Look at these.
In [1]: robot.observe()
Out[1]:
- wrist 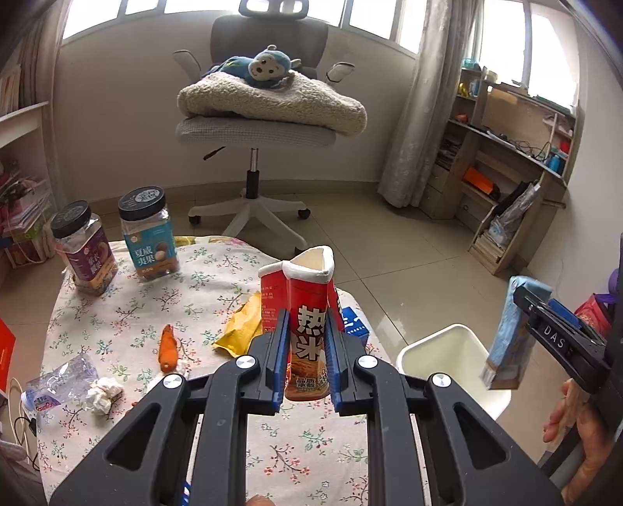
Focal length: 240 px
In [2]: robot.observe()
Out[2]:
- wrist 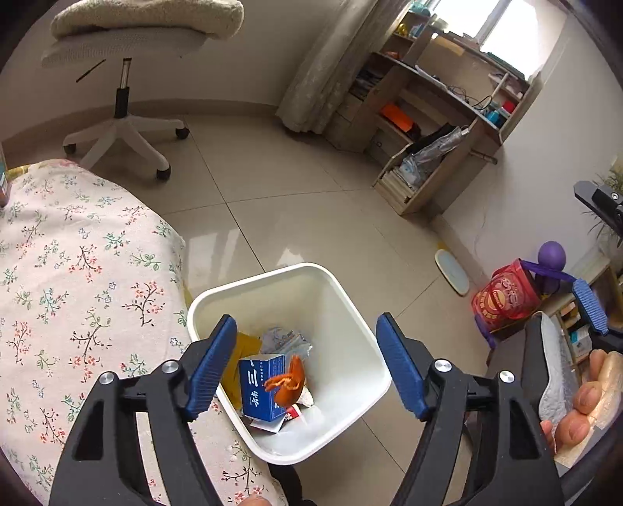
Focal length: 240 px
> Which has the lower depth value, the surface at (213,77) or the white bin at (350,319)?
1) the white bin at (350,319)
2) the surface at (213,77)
1)
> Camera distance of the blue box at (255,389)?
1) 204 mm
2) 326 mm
2)
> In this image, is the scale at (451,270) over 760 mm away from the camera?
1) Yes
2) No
1)
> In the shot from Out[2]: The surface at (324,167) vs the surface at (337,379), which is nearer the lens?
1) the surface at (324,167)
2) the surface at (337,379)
2)
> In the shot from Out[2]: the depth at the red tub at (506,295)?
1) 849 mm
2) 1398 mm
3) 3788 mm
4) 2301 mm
1)
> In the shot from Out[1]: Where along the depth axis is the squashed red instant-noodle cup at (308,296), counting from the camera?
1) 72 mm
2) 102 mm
2)
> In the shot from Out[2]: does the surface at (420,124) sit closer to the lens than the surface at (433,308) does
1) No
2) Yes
1)
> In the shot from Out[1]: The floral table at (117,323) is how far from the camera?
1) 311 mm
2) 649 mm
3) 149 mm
1)
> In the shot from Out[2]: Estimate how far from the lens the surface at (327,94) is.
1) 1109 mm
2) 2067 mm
1)
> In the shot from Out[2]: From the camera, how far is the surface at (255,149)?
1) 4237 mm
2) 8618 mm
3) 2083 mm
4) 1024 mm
4)
